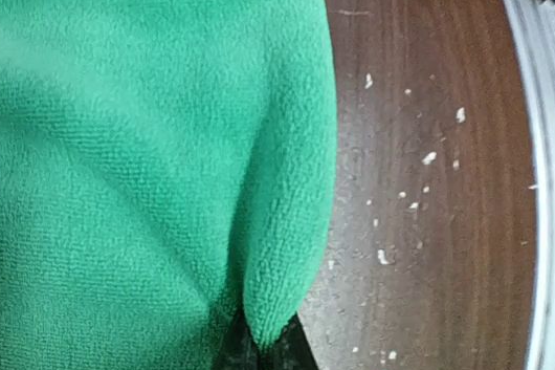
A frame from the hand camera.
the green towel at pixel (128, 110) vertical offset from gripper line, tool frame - up: 57 mm
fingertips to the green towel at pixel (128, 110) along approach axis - 22 mm
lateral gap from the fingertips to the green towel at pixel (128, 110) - left: 37 mm
